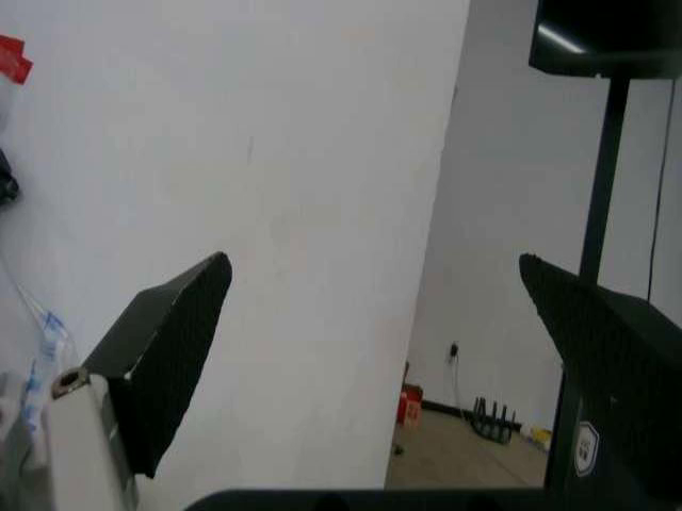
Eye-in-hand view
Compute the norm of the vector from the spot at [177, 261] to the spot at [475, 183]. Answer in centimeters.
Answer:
248.5 centimeters
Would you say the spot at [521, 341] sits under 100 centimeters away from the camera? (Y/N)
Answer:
N
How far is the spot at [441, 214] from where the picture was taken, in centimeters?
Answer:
251.0 centimeters
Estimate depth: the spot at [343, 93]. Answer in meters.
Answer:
0.429 meters
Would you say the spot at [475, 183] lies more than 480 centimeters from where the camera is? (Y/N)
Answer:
N
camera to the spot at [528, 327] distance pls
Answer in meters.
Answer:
2.525 meters
